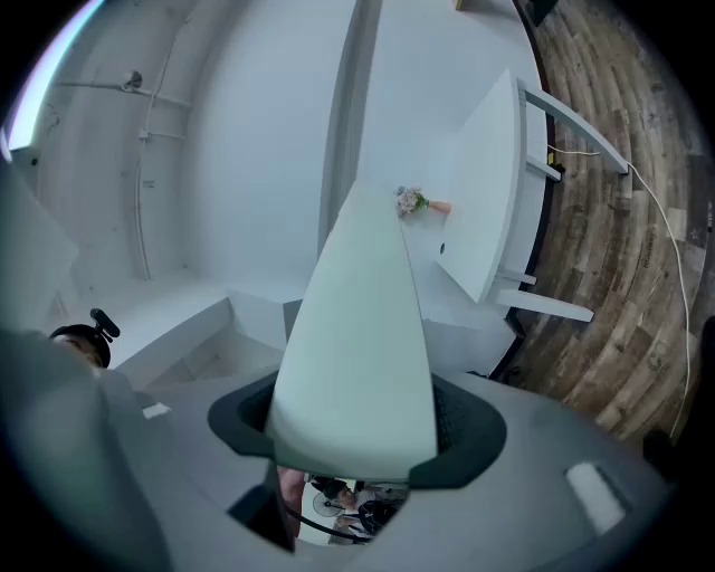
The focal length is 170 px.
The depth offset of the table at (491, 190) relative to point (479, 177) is -72 millimetres.
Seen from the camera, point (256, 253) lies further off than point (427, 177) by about 247 millimetres.
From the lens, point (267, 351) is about 1596 millimetres away.
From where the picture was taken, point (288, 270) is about 1084 millimetres away.
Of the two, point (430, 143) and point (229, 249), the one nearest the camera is point (430, 143).
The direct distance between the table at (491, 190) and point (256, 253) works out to 1342 millimetres.
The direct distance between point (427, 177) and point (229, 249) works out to 1492 millimetres.
